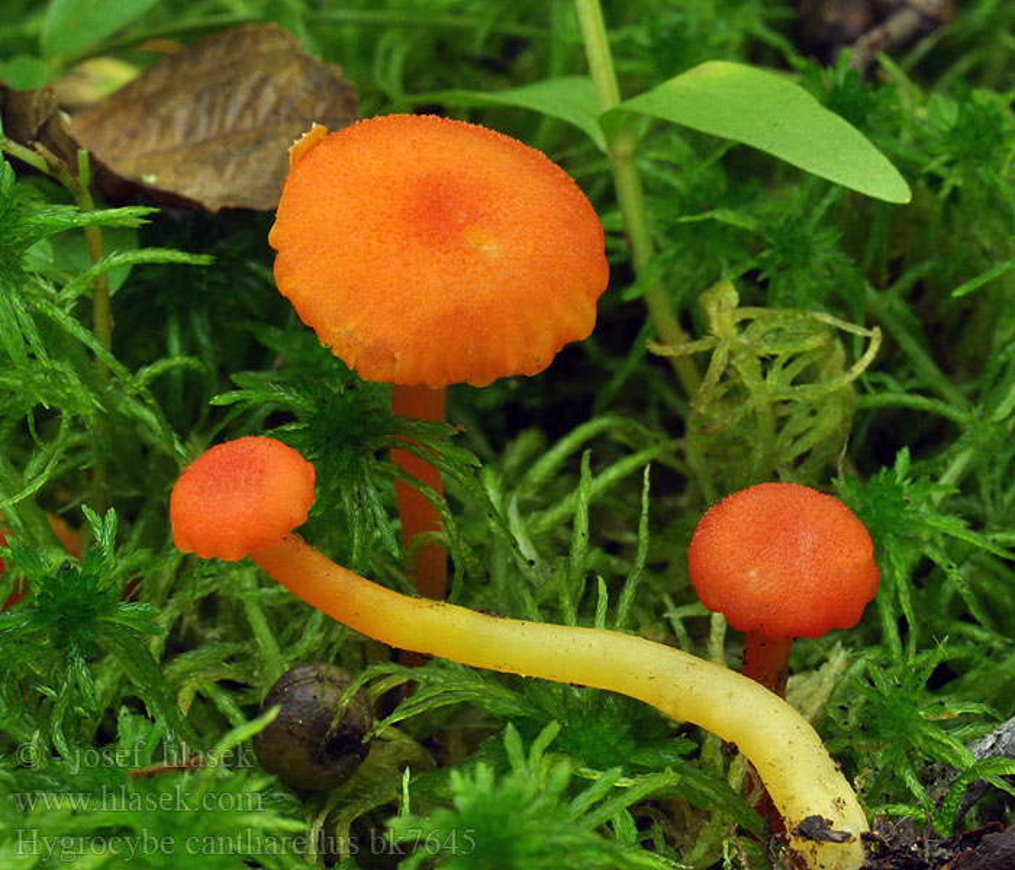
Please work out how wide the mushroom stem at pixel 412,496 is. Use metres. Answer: Probably around 0.004 metres.
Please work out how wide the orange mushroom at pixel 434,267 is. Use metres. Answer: Probably around 0.021 metres.
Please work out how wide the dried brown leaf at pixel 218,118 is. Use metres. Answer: Probably around 0.016 metres.
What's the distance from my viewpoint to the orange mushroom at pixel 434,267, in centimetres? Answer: That's 10.7 centimetres.
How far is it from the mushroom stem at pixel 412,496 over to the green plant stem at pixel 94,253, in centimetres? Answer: It's about 3.3 centimetres.
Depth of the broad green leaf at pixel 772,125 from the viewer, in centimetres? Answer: 12.6 centimetres from the camera.
